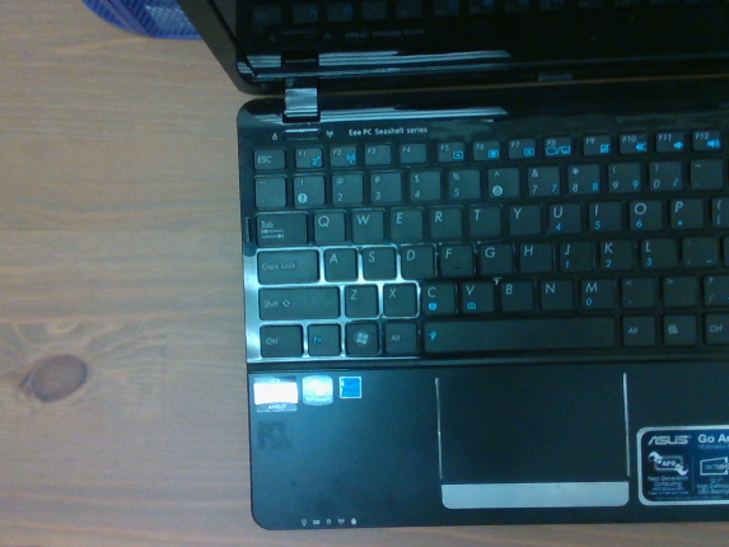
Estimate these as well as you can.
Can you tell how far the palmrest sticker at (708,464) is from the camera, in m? 0.346m
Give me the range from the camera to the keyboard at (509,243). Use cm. 35.4cm
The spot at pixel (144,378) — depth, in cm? 37.7cm
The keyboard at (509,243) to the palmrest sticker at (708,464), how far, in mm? 131mm
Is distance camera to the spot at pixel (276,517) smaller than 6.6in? No
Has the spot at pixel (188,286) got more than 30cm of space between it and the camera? Yes
